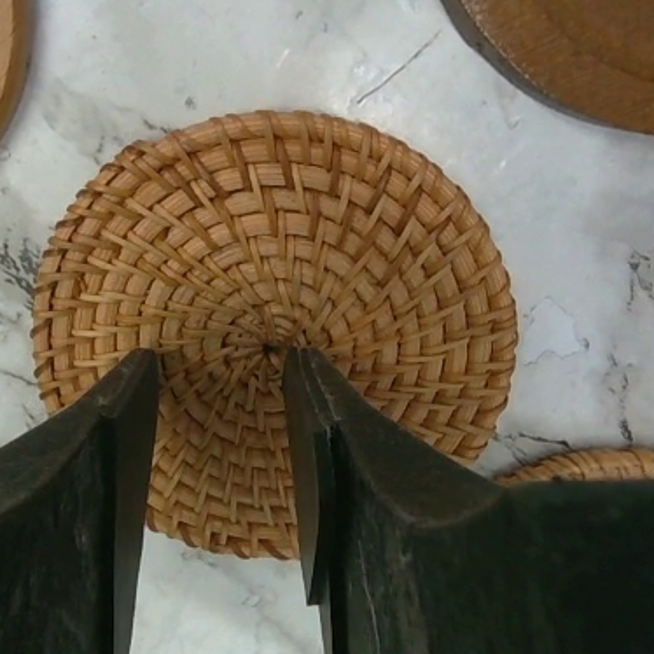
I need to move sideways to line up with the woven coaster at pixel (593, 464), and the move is 9 centimeters to the right.
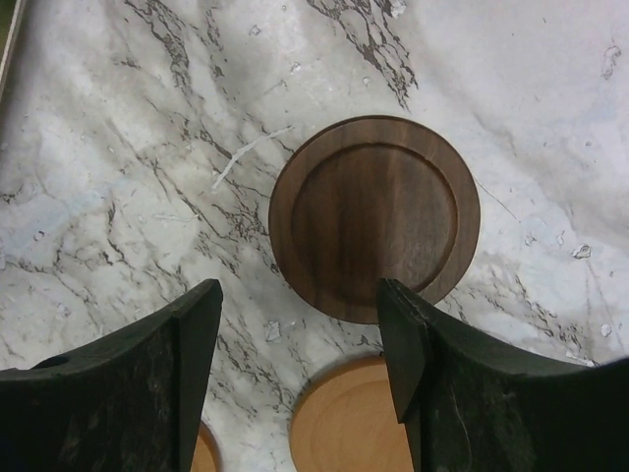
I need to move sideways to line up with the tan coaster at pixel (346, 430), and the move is 2 centimeters to the right.
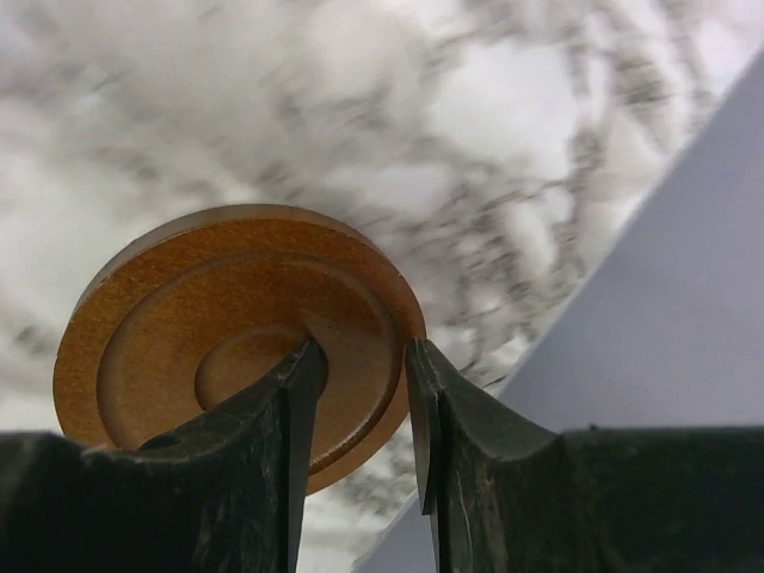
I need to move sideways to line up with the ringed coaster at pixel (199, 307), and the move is 4 centimeters to the left.
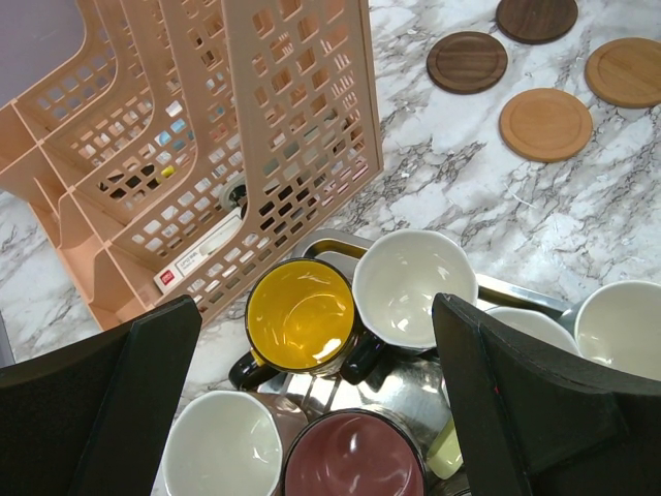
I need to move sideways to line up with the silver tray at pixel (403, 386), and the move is 7 centimeters to the right.
